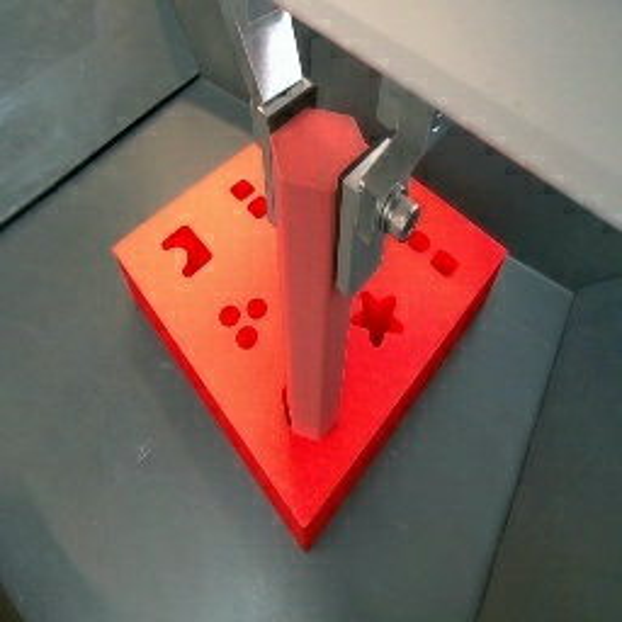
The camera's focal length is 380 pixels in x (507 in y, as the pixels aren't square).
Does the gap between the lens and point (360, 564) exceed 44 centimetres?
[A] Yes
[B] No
[B] No
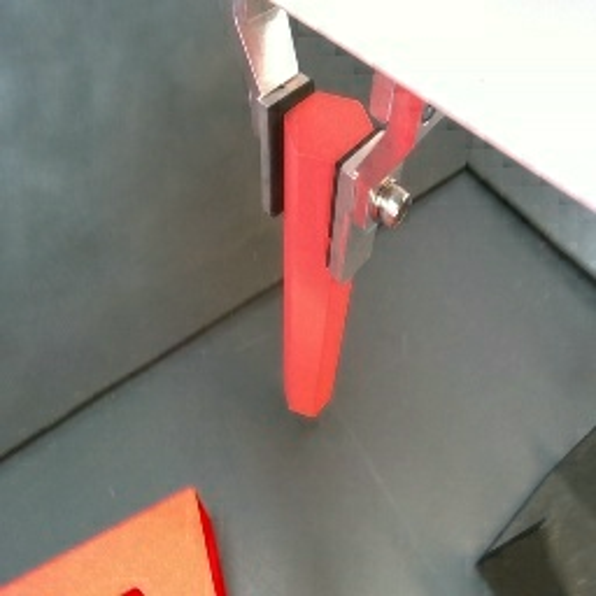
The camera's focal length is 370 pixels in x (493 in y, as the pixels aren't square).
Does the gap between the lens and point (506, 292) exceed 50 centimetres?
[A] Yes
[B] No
[B] No
